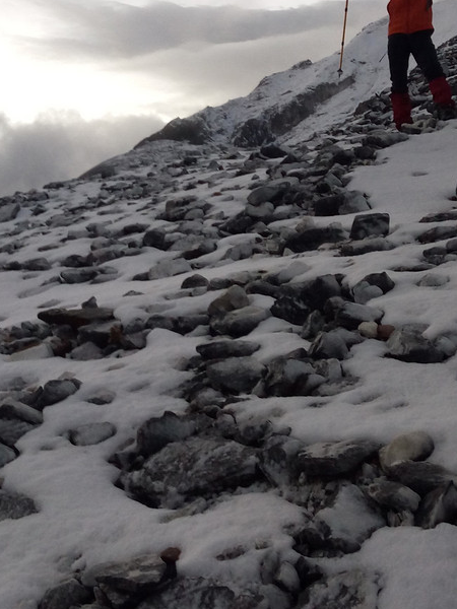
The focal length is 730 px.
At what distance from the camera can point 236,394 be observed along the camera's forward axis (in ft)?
14.2

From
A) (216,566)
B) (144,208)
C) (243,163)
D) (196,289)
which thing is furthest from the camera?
(243,163)

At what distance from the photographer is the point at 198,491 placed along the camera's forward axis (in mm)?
3493

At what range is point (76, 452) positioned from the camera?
13.1 feet

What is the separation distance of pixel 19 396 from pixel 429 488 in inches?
109

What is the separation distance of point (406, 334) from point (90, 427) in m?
1.91

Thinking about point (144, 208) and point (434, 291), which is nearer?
point (434, 291)

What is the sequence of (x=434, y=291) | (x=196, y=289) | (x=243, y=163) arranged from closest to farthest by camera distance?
(x=434, y=291), (x=196, y=289), (x=243, y=163)

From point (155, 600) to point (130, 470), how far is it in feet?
3.62

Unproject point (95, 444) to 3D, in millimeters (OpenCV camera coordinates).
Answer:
(-737, 765, 4095)

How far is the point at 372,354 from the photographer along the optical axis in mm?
4347

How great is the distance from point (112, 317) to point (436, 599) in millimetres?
3783

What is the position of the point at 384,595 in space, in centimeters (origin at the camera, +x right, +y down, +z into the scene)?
(55, 102, 265)

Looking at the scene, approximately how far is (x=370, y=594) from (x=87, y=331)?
135 inches

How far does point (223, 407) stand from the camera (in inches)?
163

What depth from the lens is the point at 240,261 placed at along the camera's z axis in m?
7.01

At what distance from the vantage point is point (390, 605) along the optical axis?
2.61m

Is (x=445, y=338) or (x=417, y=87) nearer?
(x=445, y=338)

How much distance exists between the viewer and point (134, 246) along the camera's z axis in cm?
863

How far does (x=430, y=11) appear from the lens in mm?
11009

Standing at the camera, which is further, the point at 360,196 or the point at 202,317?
the point at 360,196

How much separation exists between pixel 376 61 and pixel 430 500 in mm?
53286

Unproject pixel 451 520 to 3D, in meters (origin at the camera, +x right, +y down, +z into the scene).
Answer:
(0.88, 0.84, 2.93)
